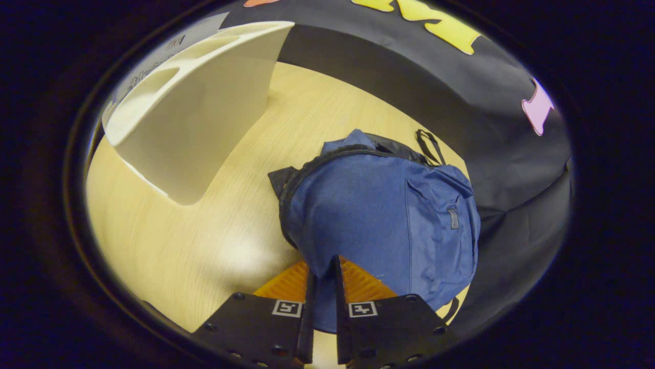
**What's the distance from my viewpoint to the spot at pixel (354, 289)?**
~0.09 m

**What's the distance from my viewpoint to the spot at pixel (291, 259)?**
~0.17 m

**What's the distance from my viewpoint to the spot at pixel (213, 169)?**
~0.17 m

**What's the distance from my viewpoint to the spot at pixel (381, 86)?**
~0.41 m

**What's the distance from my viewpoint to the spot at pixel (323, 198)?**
~0.17 m

